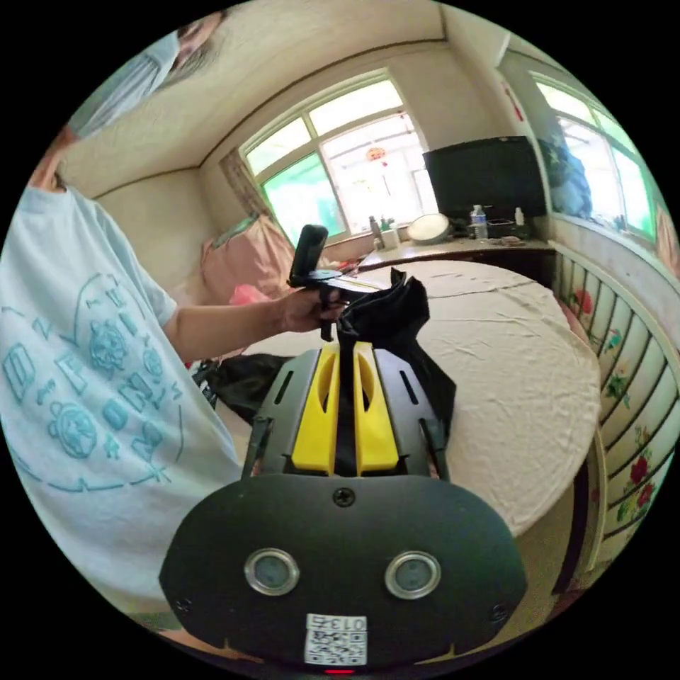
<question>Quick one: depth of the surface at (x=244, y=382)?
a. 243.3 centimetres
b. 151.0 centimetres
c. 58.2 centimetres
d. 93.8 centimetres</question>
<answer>c. 58.2 centimetres</answer>
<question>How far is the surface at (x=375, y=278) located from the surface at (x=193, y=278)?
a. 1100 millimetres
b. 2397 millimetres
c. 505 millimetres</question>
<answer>b. 2397 millimetres</answer>
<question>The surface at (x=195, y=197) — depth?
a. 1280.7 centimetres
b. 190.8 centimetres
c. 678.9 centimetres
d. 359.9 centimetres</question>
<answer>b. 190.8 centimetres</answer>
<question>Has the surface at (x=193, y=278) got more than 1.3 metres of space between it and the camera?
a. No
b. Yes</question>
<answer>b. Yes</answer>
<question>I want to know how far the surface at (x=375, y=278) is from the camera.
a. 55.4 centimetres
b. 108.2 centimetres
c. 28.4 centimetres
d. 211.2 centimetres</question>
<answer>b. 108.2 centimetres</answer>
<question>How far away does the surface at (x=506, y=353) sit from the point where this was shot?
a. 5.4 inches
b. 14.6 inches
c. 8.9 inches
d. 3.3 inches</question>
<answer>b. 14.6 inches</answer>
